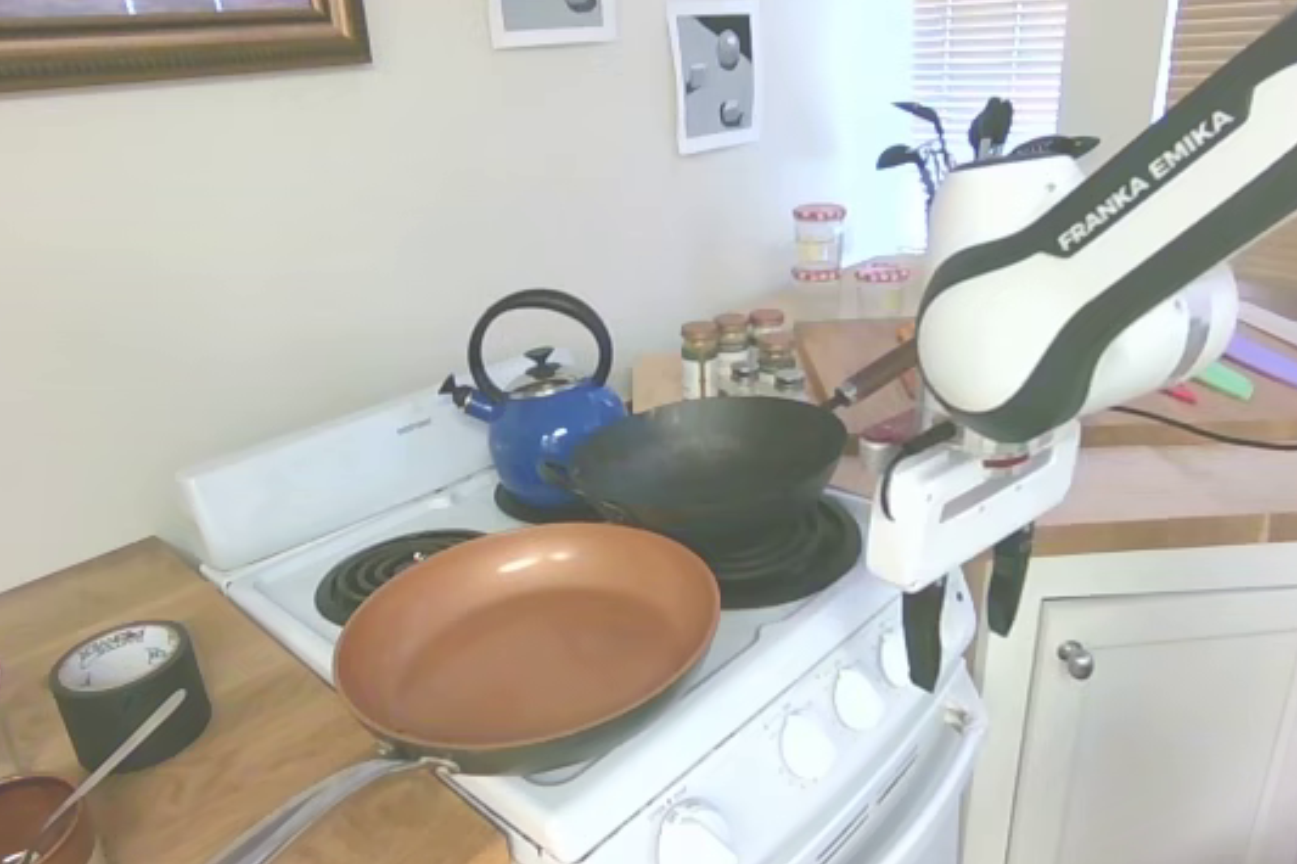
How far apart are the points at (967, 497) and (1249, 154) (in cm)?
29.1
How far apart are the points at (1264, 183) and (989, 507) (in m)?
0.304
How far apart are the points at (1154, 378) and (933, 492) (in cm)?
14.1
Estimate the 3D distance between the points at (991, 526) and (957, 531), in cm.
4.1
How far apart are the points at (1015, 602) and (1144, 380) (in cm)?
26.7
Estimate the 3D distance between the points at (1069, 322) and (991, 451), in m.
0.179
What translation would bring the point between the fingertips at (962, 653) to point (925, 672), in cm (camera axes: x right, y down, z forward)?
-3.7, 0.6, -3.1
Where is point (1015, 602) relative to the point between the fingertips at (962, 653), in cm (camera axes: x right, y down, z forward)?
4.2, -3.6, 0.8
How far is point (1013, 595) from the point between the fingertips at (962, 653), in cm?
5.7
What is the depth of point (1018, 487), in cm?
64.8
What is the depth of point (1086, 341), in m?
0.431
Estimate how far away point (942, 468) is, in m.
0.587
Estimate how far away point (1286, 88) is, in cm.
35.5
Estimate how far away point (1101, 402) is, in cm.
48.0
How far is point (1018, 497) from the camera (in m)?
0.652
